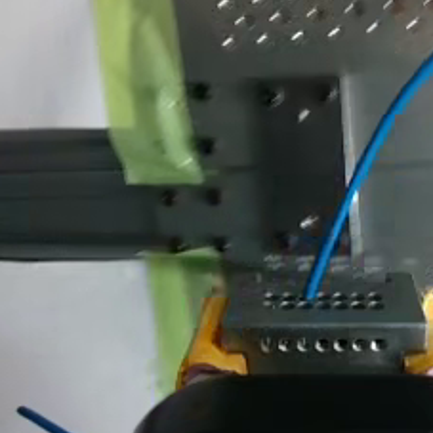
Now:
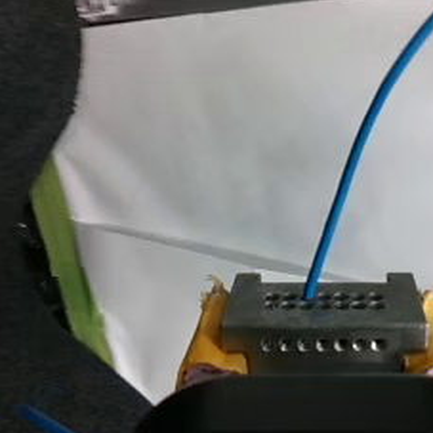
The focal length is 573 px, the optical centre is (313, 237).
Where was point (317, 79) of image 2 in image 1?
[20, 327]
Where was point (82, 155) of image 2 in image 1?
out of view
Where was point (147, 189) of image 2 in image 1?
out of view
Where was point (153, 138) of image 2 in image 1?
out of view
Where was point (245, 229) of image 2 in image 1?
out of view
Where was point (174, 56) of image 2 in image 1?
out of view
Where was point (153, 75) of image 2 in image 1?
out of view
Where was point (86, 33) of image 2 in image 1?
out of view
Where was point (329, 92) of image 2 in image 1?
[31, 339]
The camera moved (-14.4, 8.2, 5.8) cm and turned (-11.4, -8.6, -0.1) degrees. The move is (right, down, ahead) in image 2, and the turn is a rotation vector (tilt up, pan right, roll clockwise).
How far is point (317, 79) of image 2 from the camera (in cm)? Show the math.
Match in image 1: (20, 327)
Lens distortion: small
With the camera's turn undone = (20, 327) rotated by (11.4, 8.6, 0.1) degrees = (124, 210)
Disparity in x = 124 − 317 = -193 px
Pixels from centre = 124 − 313 = -189 px
Depth = (focal length × move right − pixels from centre × move ahead) / disparity = (573 × (-14.4) − (-189) × 5.8) / (-193) = (-8251.2 − (-1096.2)) / (-193) = -7155 / (-193) = 37.1 cm
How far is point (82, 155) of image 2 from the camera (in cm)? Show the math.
Match in image 1: out of view, so can't triangulate
Depth ≈ 49.9 cm
